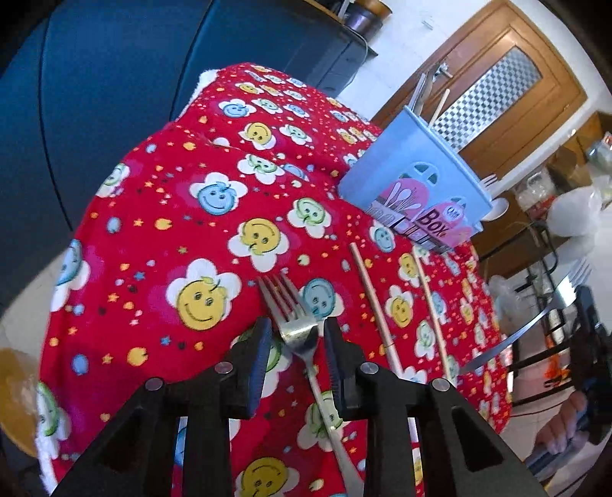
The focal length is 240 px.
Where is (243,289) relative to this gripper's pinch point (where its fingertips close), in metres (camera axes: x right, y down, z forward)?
(-0.032, -0.020, -0.001)

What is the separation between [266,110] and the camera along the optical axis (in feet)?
0.764

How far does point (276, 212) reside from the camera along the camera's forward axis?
169 mm

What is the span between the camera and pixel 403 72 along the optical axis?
1012 millimetres

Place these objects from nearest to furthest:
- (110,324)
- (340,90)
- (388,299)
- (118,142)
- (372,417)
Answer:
(372,417) → (110,324) → (388,299) → (118,142) → (340,90)

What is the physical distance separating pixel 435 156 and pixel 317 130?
161 mm

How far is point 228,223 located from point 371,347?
0.129 metres

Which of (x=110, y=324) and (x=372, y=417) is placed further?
(x=110, y=324)

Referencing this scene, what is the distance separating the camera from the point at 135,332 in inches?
3.39

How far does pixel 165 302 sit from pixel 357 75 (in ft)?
5.558

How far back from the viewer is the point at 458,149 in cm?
114.5

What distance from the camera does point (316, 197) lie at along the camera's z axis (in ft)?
0.655

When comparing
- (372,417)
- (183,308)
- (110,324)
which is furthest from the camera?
(183,308)

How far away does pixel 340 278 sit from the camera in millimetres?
172

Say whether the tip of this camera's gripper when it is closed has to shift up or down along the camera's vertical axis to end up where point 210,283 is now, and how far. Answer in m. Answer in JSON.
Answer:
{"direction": "up", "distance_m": 0.023}

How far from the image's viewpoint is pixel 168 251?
4.48 inches

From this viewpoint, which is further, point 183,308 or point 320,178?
point 320,178

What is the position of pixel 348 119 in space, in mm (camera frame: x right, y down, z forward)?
(87, -260, 368)

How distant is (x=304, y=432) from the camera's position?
0.345ft

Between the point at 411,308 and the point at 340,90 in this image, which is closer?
the point at 411,308

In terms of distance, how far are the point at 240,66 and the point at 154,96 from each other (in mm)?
309

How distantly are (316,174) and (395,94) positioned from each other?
142.7cm

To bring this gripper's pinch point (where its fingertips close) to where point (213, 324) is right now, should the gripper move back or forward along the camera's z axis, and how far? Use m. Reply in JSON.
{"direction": "back", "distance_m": 0.020}

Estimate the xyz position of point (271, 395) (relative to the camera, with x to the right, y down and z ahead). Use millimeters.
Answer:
(-15, 69, 108)

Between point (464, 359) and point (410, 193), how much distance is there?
200 millimetres

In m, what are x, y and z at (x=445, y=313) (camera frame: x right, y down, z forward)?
(0.164, 0.059, 0.228)

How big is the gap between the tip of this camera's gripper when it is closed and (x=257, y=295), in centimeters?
2.9
